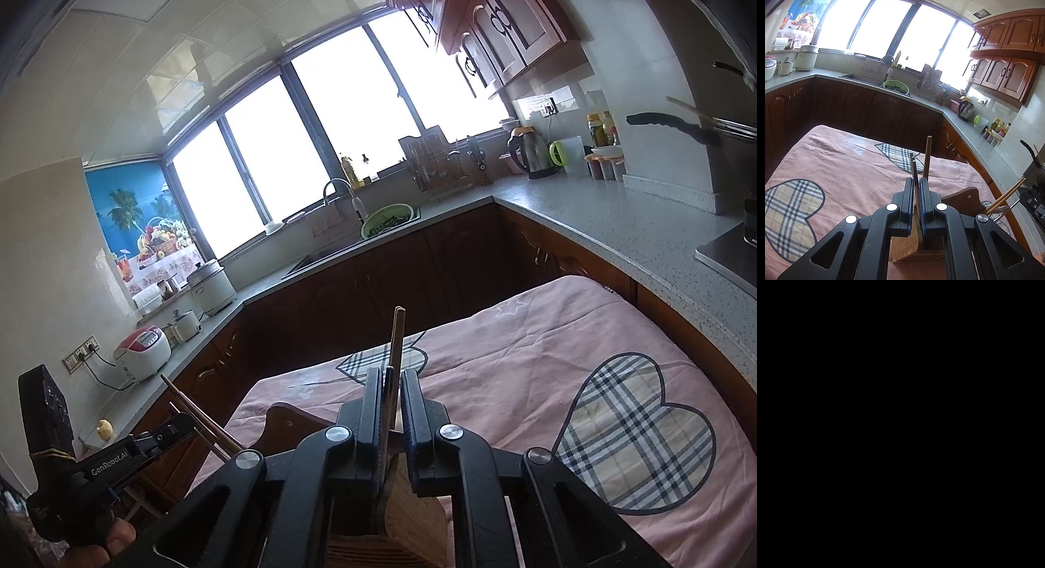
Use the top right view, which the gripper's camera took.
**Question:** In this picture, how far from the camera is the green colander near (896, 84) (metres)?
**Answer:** About 1.48 m

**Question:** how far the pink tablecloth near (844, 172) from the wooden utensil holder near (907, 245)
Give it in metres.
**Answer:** About 0.26 m

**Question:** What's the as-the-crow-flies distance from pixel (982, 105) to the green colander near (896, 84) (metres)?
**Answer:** About 1.15 m

